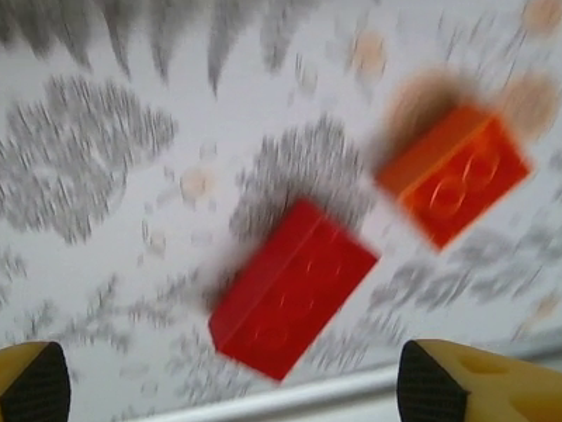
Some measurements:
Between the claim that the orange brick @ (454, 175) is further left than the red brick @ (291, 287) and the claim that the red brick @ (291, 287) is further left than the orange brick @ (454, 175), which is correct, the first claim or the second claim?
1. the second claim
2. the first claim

1. the second claim

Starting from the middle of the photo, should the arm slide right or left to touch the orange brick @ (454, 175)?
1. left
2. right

2. right

